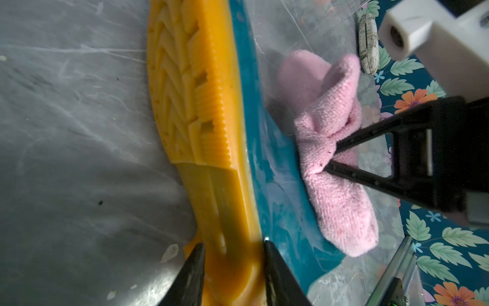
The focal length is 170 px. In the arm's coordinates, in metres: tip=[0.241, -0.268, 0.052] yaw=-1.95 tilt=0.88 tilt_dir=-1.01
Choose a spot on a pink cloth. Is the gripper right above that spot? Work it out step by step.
Pink cloth: at (335, 199)
Where the gripper would land: (237, 249)
Error right in the picture ≈ 0.102 m
Error up in the picture ≈ 0.023 m
Picture right, in the arm's axes = (cos(yaw), sin(yaw)) = (cos(-1.95), sin(-1.95)) = (-0.370, -0.929)
Picture up, in the arm's axes = (-sin(yaw), cos(yaw)) = (0.929, -0.370)
Move = error right × picture right + error up × picture up = 0.102 × (-0.370, -0.929) + 0.023 × (0.929, -0.370) = (-0.016, -0.103) m
New position = tip + move = (0.241, -0.268) + (-0.016, -0.103) = (0.225, -0.371) m
Length of the move = √((-0.016)² + (-0.103)²) = 0.104 m
Lined up (within 0.02 m)? 0.104 ≥ 0.02, so no
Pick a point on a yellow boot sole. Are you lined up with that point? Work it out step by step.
Yellow boot sole: at (192, 55)
Where the gripper would land: (237, 249)
Error right in the picture ≈ -0.039 m
Error up in the picture ≈ 0.082 m
Picture right, in the arm's axes = (cos(yaw), sin(yaw)) = (cos(-1.95), sin(-1.95)) = (-0.370, -0.929)
Picture up, in the arm's axes = (-sin(yaw), cos(yaw)) = (0.929, -0.370)
Move = error right × picture right + error up × picture up = -0.039 × (-0.370, -0.929) + 0.082 × (0.929, -0.370) = (0.091, 0.006) m
New position = tip + move = (0.241, -0.268) + (0.091, 0.006) = (0.332, -0.262) m
Length of the move = √(0.091² + 0.006²) = 0.091 m
Lined up (within 0.02 m)? 0.091 ≥ 0.02, so no
